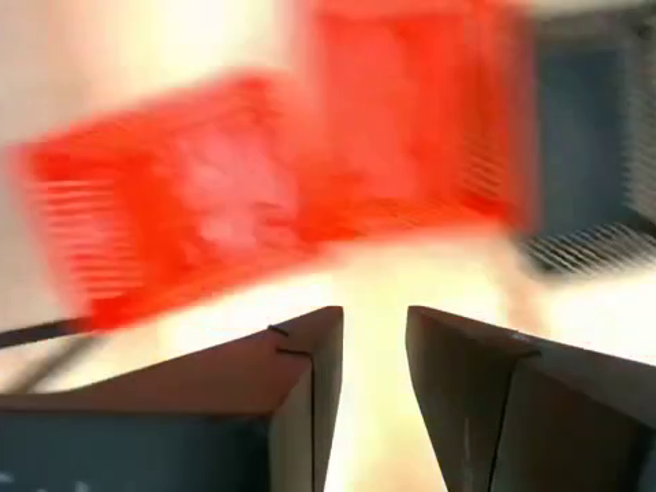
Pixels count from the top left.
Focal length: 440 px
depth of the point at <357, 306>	31.6 centimeters
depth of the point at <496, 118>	29.9 centimeters
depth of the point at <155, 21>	30.2 centimeters
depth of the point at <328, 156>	30.6 centimeters
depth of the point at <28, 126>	31.1 centimeters
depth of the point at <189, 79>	30.5 centimeters
